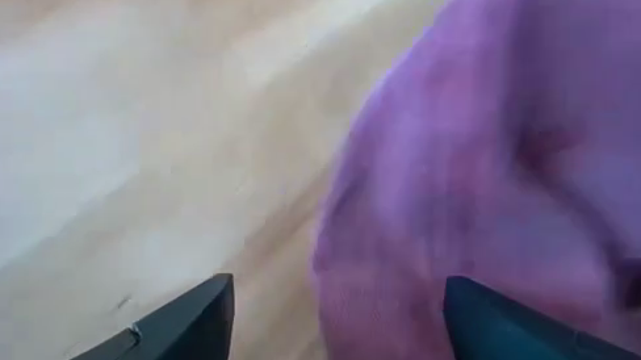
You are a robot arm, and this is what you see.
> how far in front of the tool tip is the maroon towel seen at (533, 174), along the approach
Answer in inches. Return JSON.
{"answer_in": 1.3}
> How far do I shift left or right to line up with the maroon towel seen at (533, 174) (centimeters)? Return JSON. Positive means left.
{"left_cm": -6.0}
